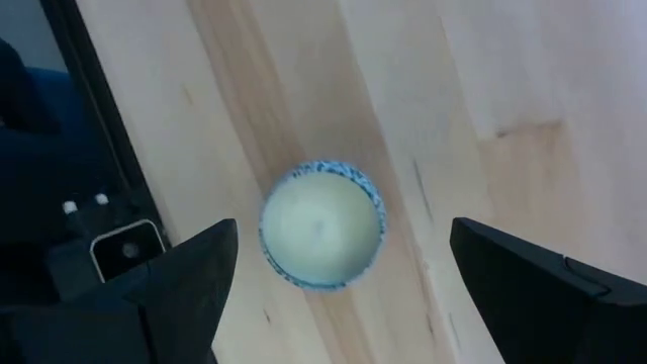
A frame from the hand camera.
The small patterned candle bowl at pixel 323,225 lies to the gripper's left.
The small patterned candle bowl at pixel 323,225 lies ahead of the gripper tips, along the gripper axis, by 4.2 centimetres.
